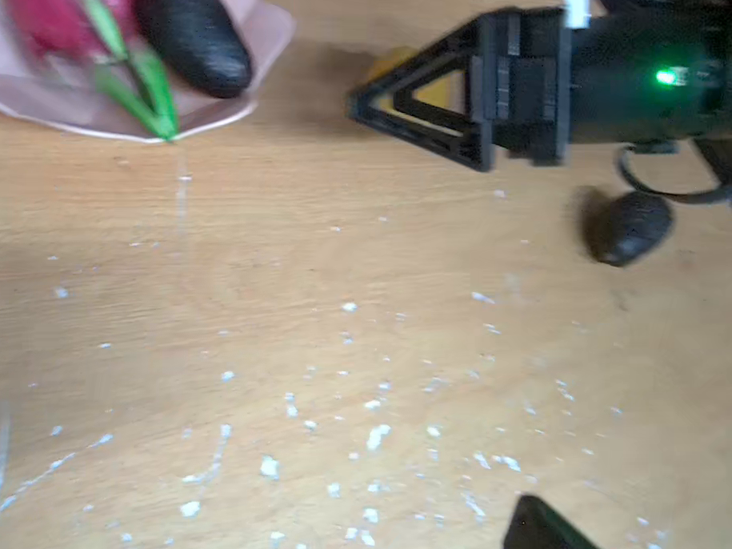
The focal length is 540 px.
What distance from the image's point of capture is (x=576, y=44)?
25.9 centimetres

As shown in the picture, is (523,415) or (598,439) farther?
(598,439)

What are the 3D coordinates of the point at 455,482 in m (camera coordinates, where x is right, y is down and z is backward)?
(0.050, 0.121, -0.379)

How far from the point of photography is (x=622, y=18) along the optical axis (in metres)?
0.262

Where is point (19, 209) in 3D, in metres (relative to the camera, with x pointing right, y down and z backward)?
(-0.202, -0.034, -0.275)

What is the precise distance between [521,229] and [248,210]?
261 millimetres

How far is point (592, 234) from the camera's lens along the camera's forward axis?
22.61 inches

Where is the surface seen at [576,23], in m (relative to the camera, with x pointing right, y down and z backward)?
(0.090, -0.107, -0.265)

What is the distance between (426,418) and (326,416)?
0.074m

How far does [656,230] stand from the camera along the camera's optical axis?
53.8 cm

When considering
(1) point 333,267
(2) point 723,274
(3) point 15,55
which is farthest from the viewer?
(2) point 723,274

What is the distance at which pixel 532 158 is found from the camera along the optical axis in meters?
0.273

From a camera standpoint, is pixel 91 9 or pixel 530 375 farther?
pixel 530 375

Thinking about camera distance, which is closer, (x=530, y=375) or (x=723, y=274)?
(x=530, y=375)

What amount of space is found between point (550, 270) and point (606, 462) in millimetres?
143

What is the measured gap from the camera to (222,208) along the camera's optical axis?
35.5cm

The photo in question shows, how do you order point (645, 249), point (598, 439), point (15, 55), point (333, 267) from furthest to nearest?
1. point (645, 249)
2. point (598, 439)
3. point (333, 267)
4. point (15, 55)

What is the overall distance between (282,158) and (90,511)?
256mm

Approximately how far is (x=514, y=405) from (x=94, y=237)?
0.311m

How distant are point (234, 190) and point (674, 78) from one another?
242mm

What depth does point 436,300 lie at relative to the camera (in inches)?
16.95

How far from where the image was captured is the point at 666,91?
0.254 m

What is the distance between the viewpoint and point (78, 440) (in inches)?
10.09
